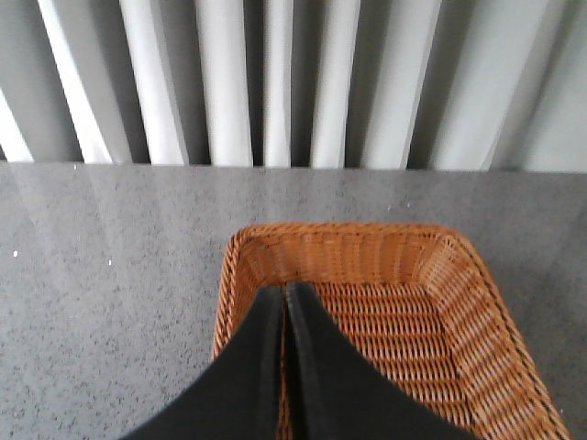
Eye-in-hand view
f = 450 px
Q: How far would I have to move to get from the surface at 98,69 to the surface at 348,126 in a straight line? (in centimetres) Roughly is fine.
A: About 34 cm, straight-line.
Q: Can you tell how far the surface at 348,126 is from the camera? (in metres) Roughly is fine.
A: That's 0.66 m.
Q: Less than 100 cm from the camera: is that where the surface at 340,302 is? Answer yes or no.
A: yes
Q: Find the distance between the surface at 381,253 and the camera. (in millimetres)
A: Roughly 468 mm from the viewpoint.
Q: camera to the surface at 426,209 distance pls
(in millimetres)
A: About 601 mm.
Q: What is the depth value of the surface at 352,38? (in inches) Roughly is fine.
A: I'd estimate 22 in.
